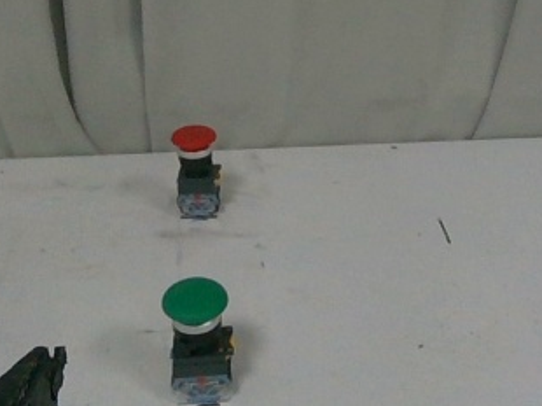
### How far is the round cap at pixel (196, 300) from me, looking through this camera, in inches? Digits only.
15.8

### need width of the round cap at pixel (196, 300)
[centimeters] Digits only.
3.6

